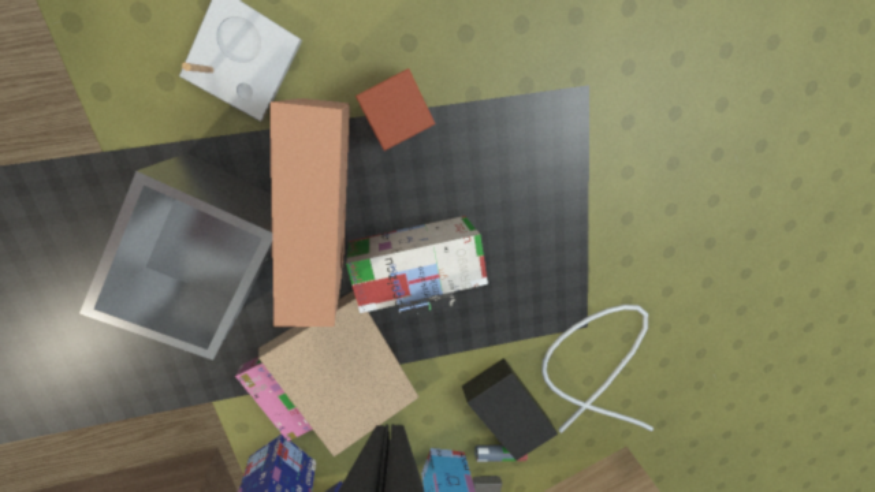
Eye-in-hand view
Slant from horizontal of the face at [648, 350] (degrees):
0
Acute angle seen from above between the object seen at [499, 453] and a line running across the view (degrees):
10
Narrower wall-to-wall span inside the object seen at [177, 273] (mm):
83
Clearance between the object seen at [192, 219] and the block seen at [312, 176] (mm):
7
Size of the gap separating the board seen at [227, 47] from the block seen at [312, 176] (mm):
20
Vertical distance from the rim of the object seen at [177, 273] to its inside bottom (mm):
81
